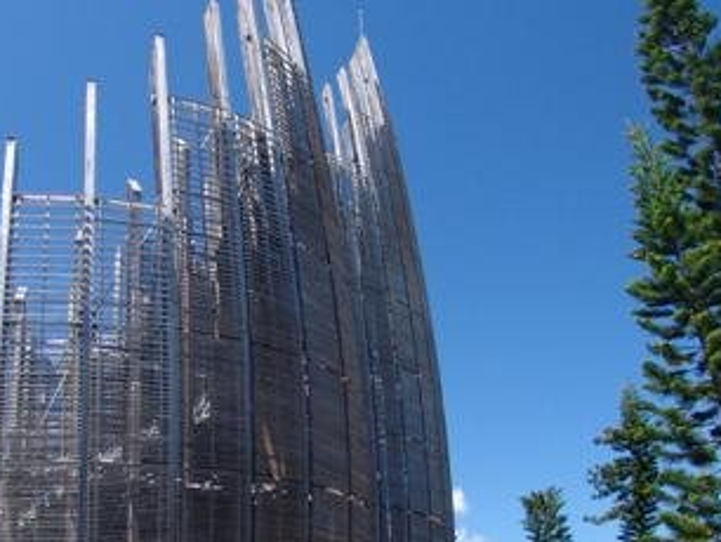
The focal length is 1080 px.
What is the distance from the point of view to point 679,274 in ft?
61.3

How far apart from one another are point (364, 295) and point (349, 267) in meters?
1.80

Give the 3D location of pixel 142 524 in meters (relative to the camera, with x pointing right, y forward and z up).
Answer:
(-2.38, 11.48, -2.76)

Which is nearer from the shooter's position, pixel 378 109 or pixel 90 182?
pixel 90 182

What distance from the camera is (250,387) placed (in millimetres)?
12507

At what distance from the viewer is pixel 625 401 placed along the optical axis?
38.3 m

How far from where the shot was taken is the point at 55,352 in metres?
11.8

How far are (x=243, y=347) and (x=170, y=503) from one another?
6.78 feet

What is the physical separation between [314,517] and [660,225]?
922 centimetres

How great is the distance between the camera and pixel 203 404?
1222 cm

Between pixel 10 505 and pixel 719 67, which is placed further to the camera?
pixel 719 67

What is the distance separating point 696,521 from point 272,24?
34.0 feet

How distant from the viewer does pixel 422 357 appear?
65.6ft

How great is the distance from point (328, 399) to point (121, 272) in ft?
10.4

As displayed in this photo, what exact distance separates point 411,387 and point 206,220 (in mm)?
7083

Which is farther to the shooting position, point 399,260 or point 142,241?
point 399,260

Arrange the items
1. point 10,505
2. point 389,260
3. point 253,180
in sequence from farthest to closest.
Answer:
point 389,260 > point 253,180 > point 10,505

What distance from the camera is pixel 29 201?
1225 centimetres

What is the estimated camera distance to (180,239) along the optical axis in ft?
41.6

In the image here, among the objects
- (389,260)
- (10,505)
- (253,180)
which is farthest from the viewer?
(389,260)

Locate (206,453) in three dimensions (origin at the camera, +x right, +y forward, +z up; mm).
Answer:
(-1750, 12008, -2066)

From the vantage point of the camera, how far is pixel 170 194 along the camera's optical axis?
12.9m

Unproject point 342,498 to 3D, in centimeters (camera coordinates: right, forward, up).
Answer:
(-23, 1348, -289)
